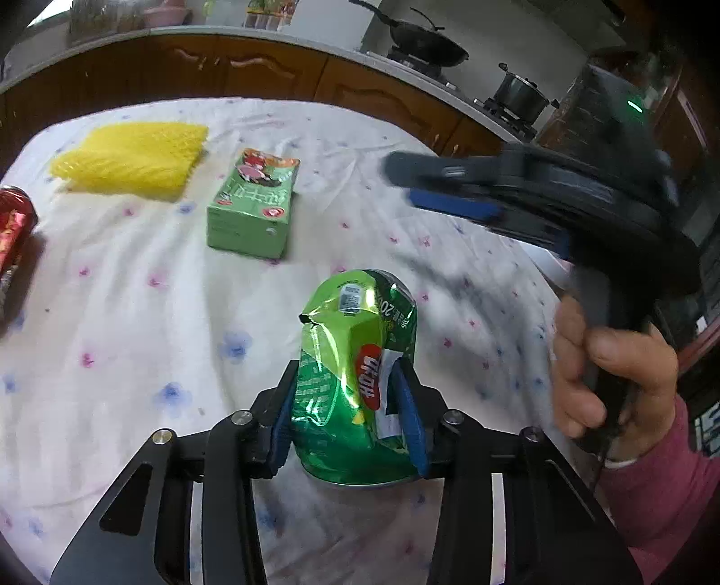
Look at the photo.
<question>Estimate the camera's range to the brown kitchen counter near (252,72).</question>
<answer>69.0 cm</answer>
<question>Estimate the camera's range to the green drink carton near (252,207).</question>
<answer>15.0 cm</answer>
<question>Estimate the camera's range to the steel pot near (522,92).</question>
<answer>66.9 cm</answer>
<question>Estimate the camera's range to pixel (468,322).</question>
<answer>20.3 cm</answer>
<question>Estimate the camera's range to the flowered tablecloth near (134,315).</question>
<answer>11.5 cm</answer>
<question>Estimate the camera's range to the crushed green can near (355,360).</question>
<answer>9.7 cm</answer>
